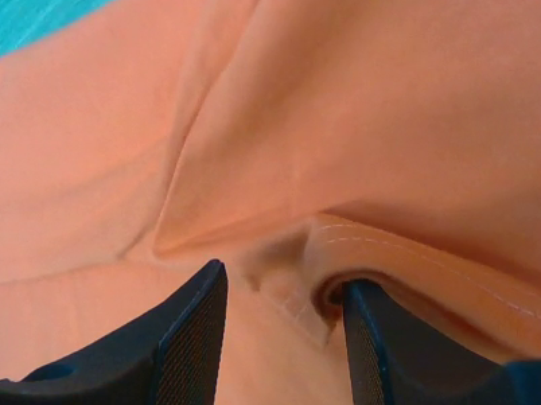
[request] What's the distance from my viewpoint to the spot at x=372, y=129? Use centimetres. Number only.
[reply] 15.1
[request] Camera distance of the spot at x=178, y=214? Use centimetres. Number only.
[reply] 19.0
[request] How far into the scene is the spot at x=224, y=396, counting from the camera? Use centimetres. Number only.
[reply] 20.3
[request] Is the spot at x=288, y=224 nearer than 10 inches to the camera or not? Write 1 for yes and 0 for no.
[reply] 1
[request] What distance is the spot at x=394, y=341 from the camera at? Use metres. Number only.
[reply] 0.088
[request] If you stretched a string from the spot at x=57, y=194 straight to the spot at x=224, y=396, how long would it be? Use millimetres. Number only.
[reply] 115
